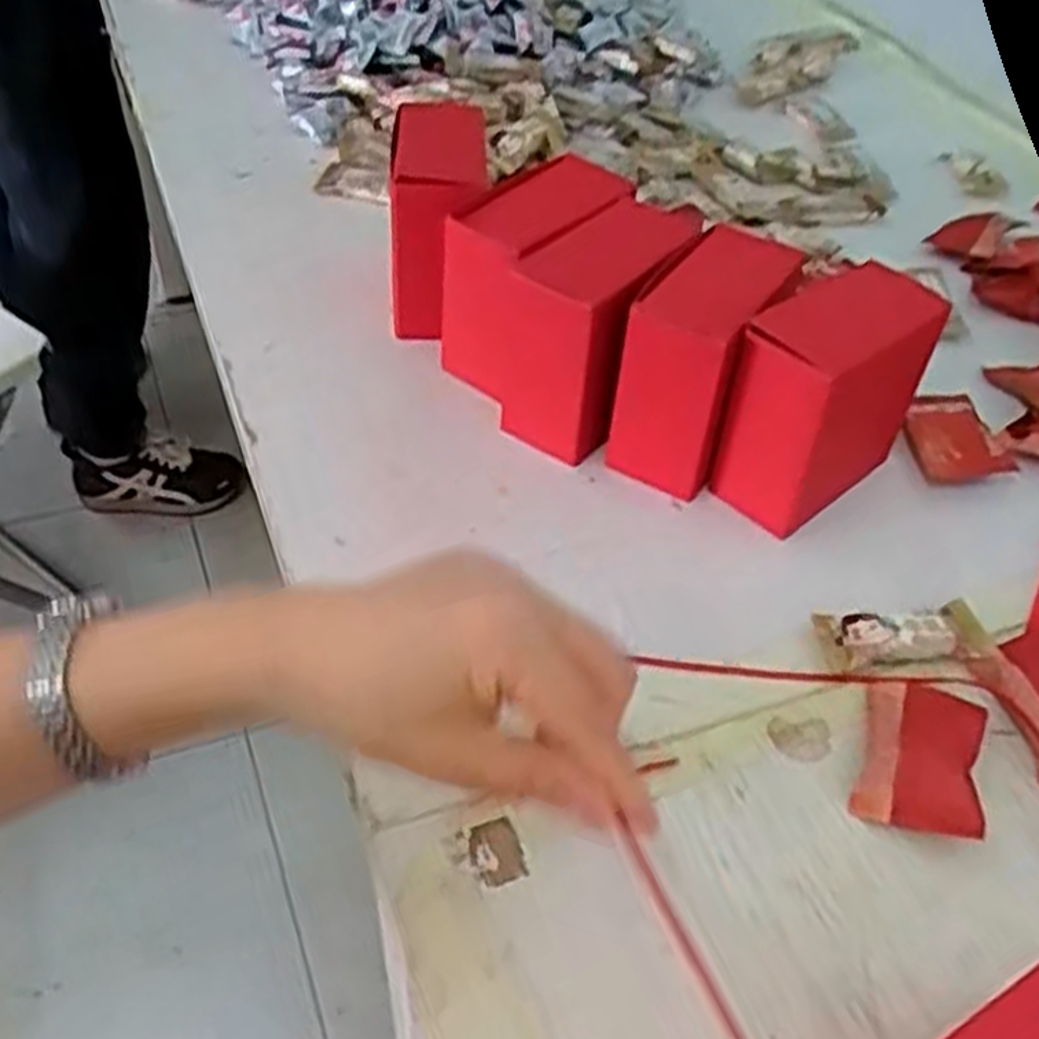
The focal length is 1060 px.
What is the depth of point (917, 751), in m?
0.42
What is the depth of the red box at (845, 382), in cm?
51.9
